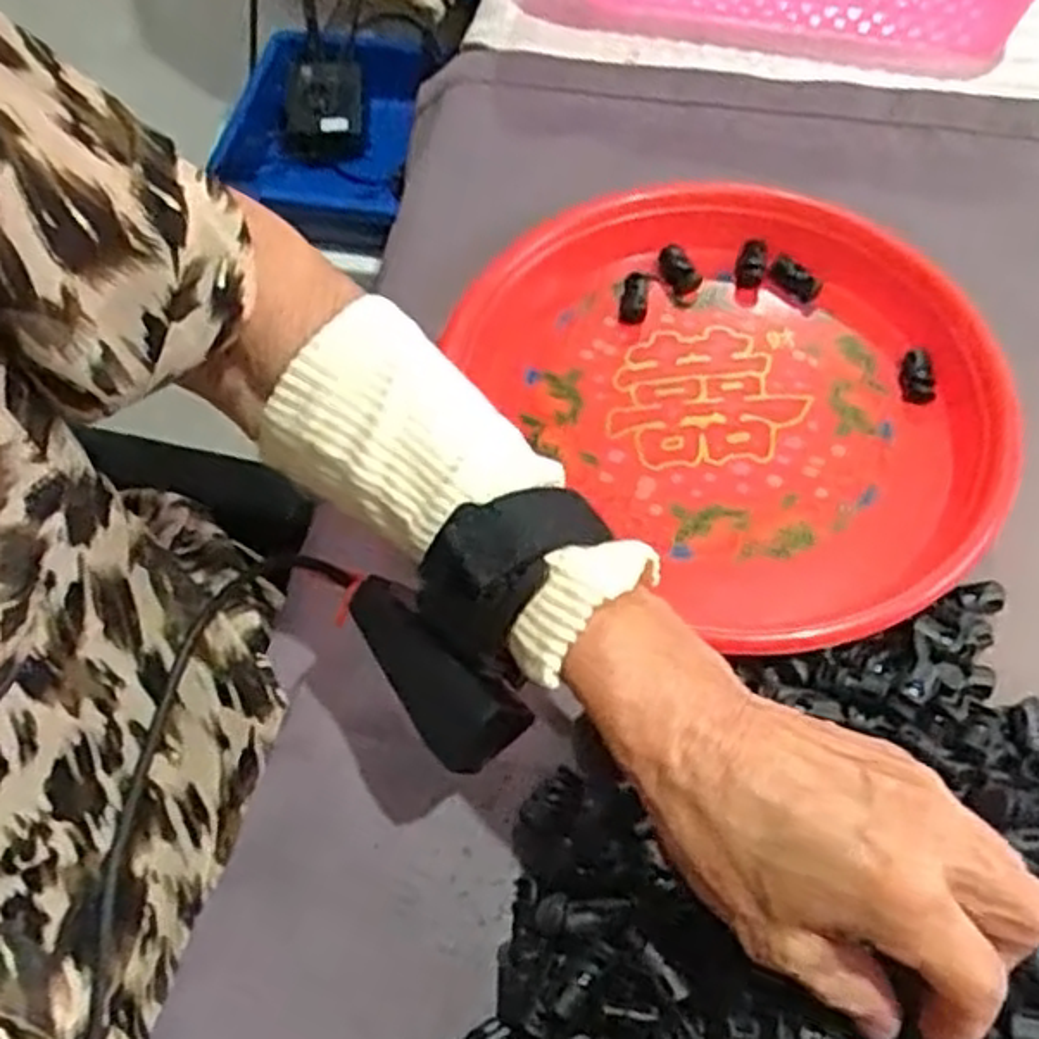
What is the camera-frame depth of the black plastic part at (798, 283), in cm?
52.7
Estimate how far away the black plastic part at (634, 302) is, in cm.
52.3
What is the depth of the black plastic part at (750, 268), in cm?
53.3
